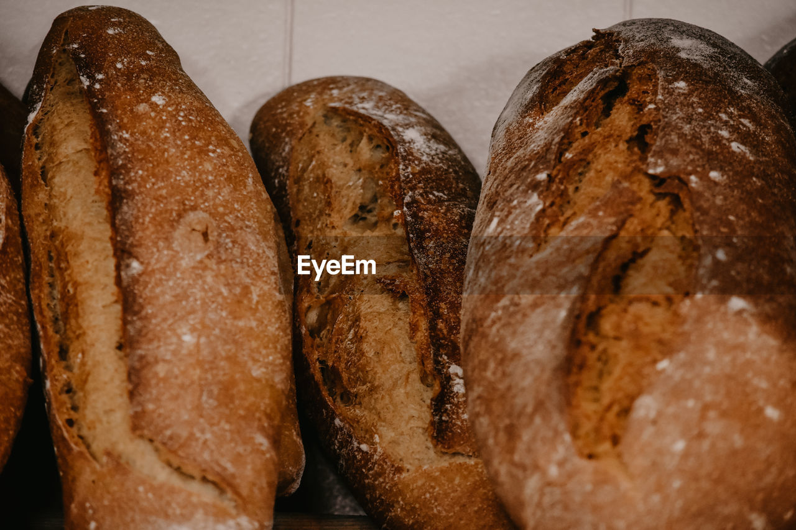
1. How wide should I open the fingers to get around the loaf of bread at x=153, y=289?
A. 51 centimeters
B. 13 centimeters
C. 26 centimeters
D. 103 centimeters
B
